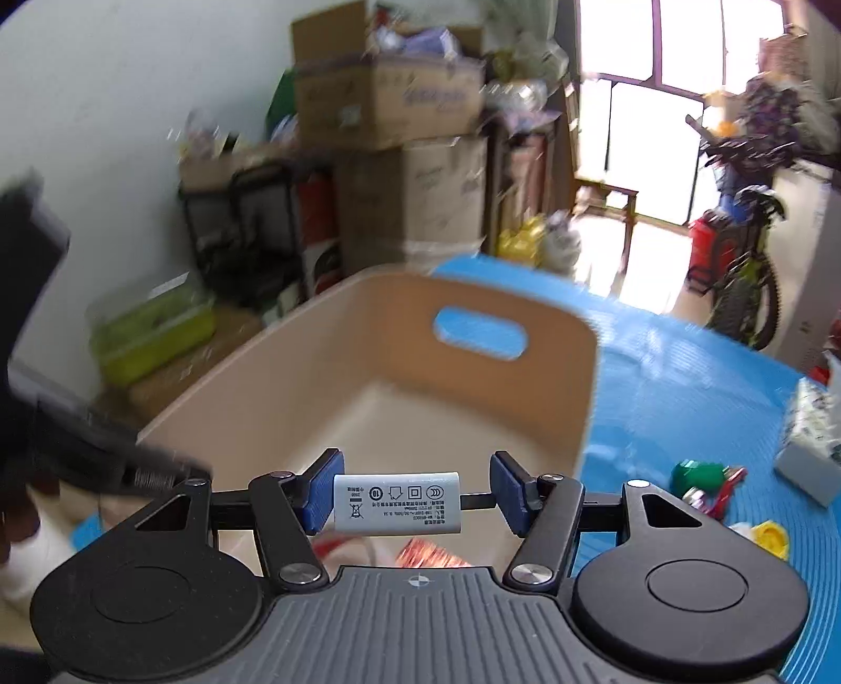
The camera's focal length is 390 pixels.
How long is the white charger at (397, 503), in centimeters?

Roughly 4.0 centimeters.

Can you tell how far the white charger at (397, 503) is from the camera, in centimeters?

About 11.7 centimeters from the camera.

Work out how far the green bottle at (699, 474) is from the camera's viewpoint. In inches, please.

Roughly 10.1 inches.

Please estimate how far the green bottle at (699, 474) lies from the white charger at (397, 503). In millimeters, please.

It's about 280 millimeters.

